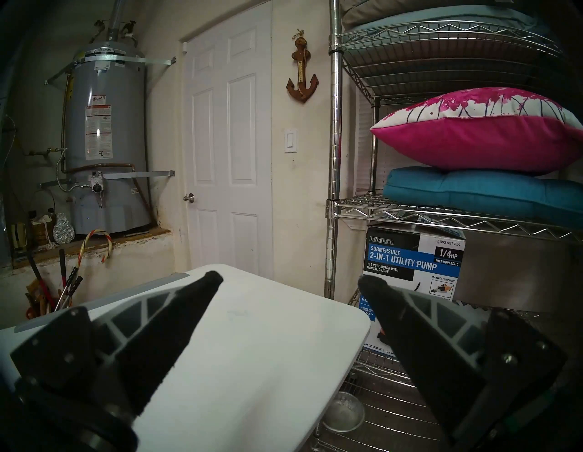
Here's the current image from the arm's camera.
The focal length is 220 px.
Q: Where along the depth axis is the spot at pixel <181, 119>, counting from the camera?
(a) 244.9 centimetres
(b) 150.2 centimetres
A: (b)
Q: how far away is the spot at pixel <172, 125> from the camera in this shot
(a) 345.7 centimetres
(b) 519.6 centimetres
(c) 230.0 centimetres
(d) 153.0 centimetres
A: (d)
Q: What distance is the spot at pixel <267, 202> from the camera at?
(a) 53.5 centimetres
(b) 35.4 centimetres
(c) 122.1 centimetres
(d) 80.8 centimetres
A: (c)
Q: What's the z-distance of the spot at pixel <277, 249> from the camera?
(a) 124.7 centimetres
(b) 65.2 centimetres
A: (a)
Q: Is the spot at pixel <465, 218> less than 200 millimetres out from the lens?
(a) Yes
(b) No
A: (b)
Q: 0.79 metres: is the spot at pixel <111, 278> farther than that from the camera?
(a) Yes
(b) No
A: (a)
